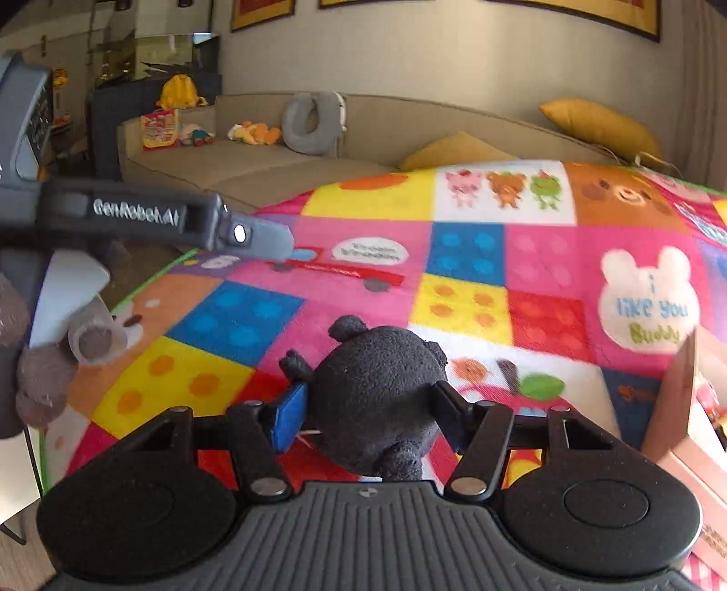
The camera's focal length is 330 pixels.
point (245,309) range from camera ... 11.4in
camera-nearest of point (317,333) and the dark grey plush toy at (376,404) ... The dark grey plush toy at (376,404)
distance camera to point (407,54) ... 44.8in
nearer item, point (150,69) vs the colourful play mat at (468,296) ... The colourful play mat at (468,296)
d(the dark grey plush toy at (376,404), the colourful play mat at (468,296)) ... 9.7in
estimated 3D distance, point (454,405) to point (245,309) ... 9.1in
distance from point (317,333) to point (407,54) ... 55.3in
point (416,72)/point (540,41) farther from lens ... Point (416,72)
